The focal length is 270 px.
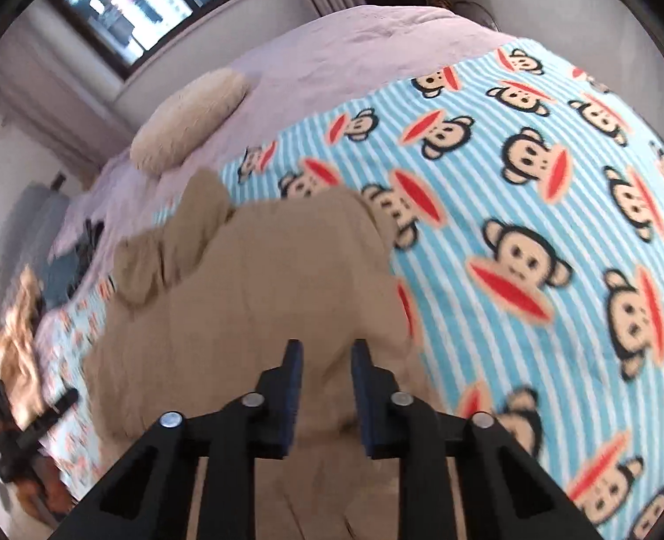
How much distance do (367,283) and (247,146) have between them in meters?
0.375

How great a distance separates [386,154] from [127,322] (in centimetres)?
41.6

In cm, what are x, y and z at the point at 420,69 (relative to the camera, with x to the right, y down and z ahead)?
(14.8, -33.1, 34.0)

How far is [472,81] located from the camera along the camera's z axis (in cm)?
27.3

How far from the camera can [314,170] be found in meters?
0.323

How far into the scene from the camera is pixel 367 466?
0.470 feet

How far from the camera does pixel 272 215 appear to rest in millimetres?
261

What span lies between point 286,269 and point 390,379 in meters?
0.145

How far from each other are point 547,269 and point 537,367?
0.240 feet

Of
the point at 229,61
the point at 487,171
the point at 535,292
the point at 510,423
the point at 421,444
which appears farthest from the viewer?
the point at 229,61

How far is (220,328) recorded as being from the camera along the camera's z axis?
0.715ft

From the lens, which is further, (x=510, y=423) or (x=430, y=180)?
(x=430, y=180)

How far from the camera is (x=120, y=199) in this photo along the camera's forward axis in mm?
726

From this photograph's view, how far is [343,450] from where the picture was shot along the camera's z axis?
0.154 m

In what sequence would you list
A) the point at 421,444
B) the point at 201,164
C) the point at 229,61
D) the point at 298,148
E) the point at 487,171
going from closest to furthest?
the point at 421,444 < the point at 487,171 < the point at 298,148 < the point at 201,164 < the point at 229,61

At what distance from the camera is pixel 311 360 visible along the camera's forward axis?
175 millimetres

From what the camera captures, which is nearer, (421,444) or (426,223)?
(421,444)

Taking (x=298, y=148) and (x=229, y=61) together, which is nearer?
(x=298, y=148)

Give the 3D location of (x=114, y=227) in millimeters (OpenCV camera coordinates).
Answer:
(-666, -138, 629)

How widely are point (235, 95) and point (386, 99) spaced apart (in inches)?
16.02

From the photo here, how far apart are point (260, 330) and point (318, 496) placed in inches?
5.33

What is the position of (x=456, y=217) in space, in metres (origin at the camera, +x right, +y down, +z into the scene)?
(0.108, -0.046, 0.216)

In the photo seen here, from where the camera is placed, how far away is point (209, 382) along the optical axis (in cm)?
20.1
